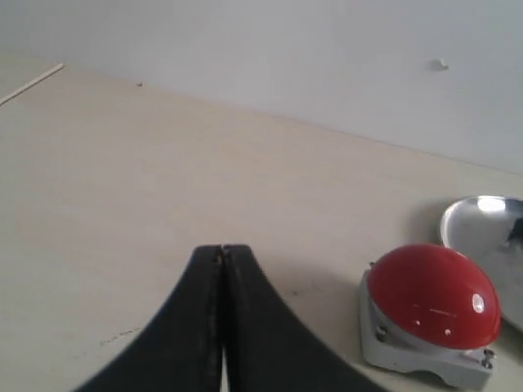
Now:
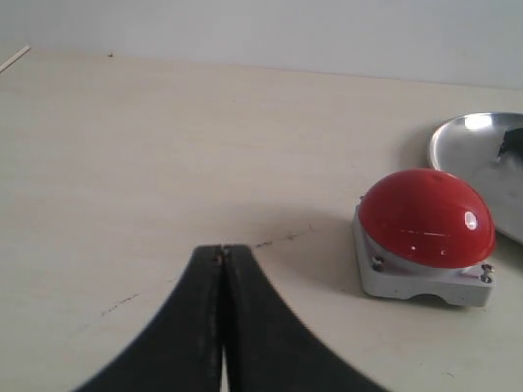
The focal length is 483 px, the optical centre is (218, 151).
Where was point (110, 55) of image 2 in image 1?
[140, 85]
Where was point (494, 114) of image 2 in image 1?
[507, 199]
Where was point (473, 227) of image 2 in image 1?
[479, 310]
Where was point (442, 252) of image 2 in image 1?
[446, 331]
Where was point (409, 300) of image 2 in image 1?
[407, 375]
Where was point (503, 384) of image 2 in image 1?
out of view
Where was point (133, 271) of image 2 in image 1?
[137, 303]
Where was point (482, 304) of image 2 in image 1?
[479, 390]
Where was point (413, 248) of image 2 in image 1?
[417, 323]
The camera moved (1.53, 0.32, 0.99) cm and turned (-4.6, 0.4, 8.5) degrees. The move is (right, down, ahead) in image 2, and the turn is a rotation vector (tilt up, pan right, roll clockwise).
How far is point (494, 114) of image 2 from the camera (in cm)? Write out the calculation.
Match in image 1: (507, 199)
Lens distortion: small
Corrected for the turn = (507, 199) rotated by (4.6, -0.4, -8.5) degrees = (503, 117)
Disparity in x = 503 - 494 = 9 px, too small to triangulate
Estimated depth: about 55.5 cm
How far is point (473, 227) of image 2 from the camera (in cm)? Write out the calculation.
Match in image 1: (479, 310)
Lens distortion: small
Corrected for the turn = (479, 310) rotated by (4.6, -0.4, -8.5) degrees = (487, 229)
Disparity in x = 487 - 473 = 14 px
Pixels from centre = 487 - 218 = 269 px
Depth = (focal length * move right - pixels from centre * move ahead) / disparity = (483 * 1.53 - 269 * 0.99) / 14 = (738.99 - 266.31) / 14 = 472.68 / 14 = 33.8 cm
